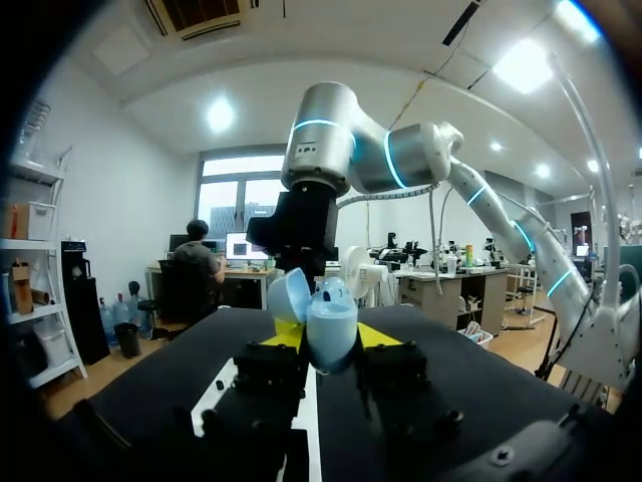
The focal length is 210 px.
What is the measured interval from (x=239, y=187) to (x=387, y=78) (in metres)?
2.542

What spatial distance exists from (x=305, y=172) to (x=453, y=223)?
340.2 cm

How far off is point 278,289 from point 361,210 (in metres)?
2.903

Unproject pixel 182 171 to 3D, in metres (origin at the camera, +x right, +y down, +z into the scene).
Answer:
(-2.411, -1.206, 2.657)

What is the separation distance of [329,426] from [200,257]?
1.720 m

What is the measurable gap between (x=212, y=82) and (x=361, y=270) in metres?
2.123

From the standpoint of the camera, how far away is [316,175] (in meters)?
0.241

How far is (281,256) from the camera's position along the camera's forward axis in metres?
0.238

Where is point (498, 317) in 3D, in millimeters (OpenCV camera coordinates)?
(1530, 660, 1393)

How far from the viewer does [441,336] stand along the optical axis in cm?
40.5

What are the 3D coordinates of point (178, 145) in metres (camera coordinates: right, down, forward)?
(-2.274, -1.496, 2.276)

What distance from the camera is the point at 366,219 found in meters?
2.921

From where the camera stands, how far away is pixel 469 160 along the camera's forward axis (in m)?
2.842

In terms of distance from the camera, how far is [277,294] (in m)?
0.108

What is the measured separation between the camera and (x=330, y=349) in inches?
3.69

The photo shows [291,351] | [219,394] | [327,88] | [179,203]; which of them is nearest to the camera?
[291,351]

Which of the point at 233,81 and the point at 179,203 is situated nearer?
the point at 233,81

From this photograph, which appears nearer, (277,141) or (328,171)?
(328,171)

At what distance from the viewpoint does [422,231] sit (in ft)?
9.517

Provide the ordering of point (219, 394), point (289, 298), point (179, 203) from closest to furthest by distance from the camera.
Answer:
point (289, 298)
point (219, 394)
point (179, 203)

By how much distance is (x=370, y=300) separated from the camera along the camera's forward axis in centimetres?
123.9

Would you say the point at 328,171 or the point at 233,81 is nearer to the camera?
the point at 328,171

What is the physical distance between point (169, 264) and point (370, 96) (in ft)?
8.152
